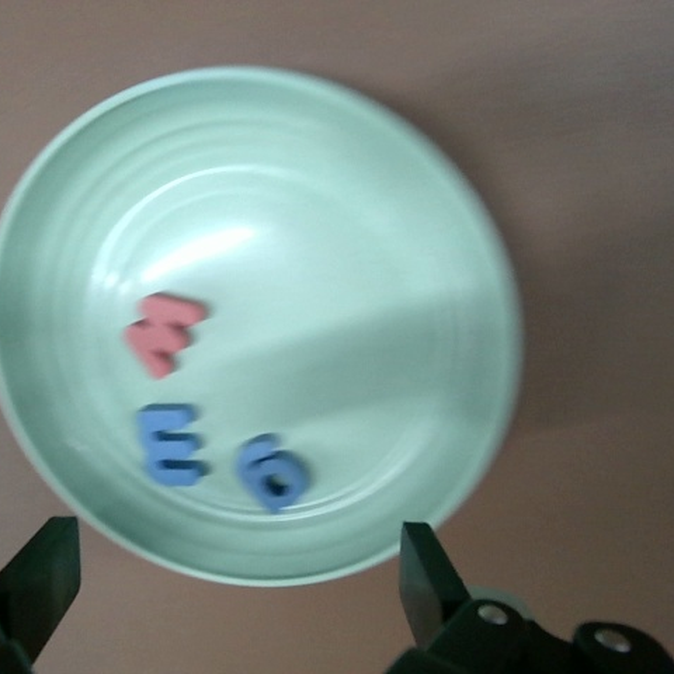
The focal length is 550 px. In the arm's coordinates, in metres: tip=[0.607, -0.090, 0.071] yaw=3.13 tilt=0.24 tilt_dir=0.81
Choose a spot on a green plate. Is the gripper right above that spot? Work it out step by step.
Green plate: pixel (260, 195)
Going straight down, the gripper lands at: (279, 444)
Offset right in the image ≈ -0.004 m
Offset up in the image ≈ 0.103 m
Image right, in the arm's axes = (cos(yaw), sin(yaw)) = (cos(3.13), sin(3.13)) = (-1.000, 0.012)
Image up, in the arm's axes = (-sin(yaw), cos(yaw)) = (-0.012, -1.000)
Move = offset right · image right + offset up · image up = -0.004 · (-1.000, 0.012) + 0.103 · (-0.012, -1.000) = (0.003, -0.103) m
Target = tip + move = (0.607, -0.090) + (0.003, -0.103) = (0.610, -0.193) m
Distance to move = √(0.003² + (-0.103)²) = 0.103 m
Lined up (within 0.02 m)? 0.103 ≥ 0.02, so no
